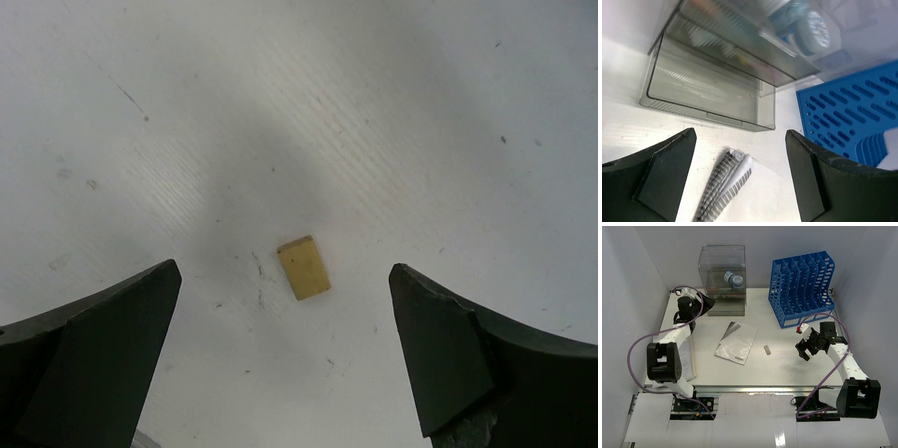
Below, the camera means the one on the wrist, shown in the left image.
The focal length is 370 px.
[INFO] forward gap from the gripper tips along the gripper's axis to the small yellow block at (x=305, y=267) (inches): 1.4
